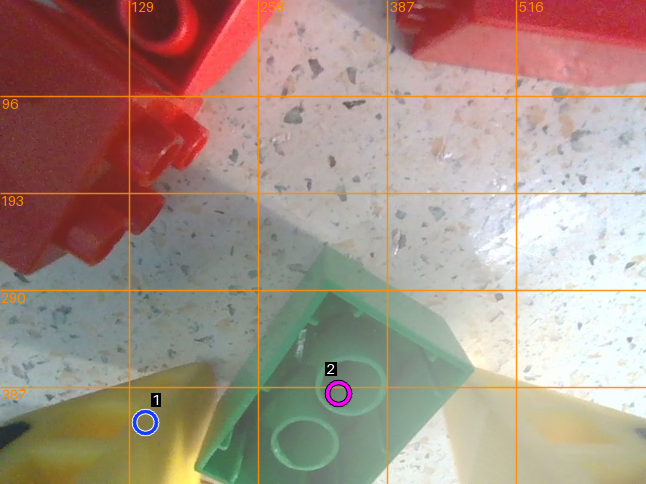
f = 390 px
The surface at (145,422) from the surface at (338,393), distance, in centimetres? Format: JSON {"answer_cm": 3}
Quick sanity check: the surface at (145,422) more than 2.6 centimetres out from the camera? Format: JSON {"answer": true}
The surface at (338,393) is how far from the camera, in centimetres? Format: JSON {"answer_cm": 8}
